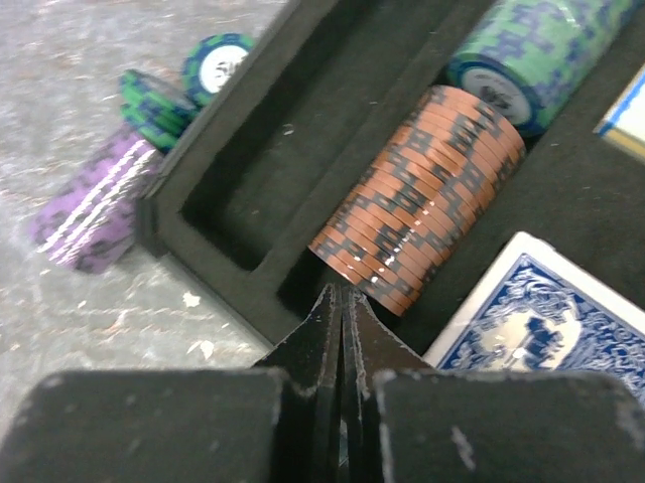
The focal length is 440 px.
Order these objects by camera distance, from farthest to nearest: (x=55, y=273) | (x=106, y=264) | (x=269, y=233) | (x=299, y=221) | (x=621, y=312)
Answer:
(x=55, y=273), (x=106, y=264), (x=269, y=233), (x=299, y=221), (x=621, y=312)

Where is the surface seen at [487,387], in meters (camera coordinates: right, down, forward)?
(0.012, 0.011, 0.032)

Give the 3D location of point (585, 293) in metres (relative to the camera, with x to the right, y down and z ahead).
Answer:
(0.077, 0.015, 0.122)

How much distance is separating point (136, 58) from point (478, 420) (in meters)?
0.271

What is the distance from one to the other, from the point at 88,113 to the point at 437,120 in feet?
0.682

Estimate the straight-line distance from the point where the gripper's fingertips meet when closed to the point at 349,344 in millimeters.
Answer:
58

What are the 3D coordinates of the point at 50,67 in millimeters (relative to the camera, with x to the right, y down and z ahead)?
(-158, -101, 262)

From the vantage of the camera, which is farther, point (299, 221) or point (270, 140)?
point (270, 140)

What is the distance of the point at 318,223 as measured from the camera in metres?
0.154

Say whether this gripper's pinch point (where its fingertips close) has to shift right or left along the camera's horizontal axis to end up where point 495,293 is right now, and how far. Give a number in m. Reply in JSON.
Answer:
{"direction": "right", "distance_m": 0.045}

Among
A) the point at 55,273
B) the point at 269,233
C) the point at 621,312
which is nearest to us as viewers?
the point at 621,312

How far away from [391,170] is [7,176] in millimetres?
237

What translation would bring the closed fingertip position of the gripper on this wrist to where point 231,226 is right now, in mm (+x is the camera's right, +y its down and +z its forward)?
(-45, -23, 35)

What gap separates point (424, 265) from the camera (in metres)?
0.134

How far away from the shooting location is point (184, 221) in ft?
0.551

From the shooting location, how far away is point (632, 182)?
0.423 feet

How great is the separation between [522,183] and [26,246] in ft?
0.835

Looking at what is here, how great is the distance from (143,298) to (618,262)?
0.207m

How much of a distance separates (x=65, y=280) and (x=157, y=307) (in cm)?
5.8

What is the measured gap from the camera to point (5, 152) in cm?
26.1

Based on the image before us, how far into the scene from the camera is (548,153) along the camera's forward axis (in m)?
0.135

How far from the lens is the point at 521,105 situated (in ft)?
0.447

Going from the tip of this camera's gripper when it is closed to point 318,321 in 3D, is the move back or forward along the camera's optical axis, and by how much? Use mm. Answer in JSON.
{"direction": "back", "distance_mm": 42}

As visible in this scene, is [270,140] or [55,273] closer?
[270,140]

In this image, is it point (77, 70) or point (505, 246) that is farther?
point (77, 70)

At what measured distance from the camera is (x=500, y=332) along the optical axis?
0.416 feet

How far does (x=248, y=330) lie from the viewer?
0.155m
